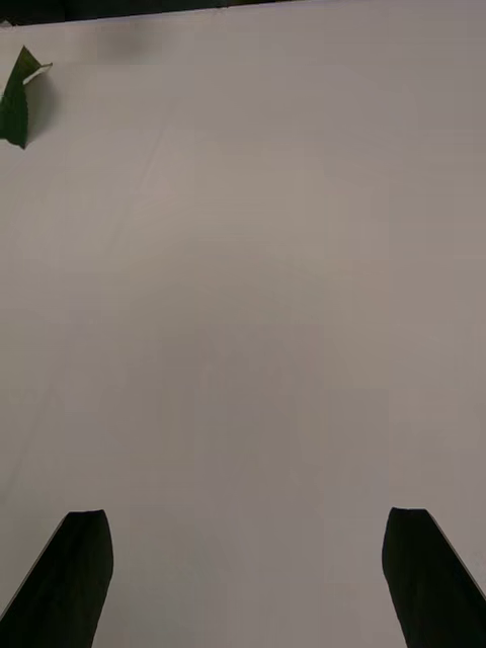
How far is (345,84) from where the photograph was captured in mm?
309

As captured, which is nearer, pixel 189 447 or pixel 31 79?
pixel 189 447

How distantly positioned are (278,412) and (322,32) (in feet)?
1.04

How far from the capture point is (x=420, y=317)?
0.24 meters

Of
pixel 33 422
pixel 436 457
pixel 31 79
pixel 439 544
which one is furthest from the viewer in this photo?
pixel 31 79

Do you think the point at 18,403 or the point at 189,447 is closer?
the point at 189,447

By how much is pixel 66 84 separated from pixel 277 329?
14.38 inches

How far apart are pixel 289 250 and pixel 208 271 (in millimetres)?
60

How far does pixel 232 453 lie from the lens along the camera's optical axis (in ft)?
0.80

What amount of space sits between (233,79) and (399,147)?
164mm

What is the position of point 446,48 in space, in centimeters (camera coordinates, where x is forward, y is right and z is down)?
(29.2, 15.4, -20.6)

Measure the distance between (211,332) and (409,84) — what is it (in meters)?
0.23

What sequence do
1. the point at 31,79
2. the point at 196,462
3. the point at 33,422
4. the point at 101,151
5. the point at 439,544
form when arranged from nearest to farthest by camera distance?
the point at 439,544
the point at 196,462
the point at 33,422
the point at 101,151
the point at 31,79

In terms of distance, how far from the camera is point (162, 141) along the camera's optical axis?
346 millimetres

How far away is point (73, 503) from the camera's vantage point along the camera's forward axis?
262 millimetres

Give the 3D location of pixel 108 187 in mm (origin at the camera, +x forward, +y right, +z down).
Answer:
(347, -113, -121)

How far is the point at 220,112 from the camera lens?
0.34m

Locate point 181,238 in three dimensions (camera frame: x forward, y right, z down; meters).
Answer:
(0.306, -0.043, -0.067)

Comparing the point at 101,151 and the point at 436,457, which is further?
the point at 101,151

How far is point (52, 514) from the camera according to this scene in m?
0.26

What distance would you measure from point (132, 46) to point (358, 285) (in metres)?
0.35

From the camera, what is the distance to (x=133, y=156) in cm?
35.1

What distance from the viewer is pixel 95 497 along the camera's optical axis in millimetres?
259
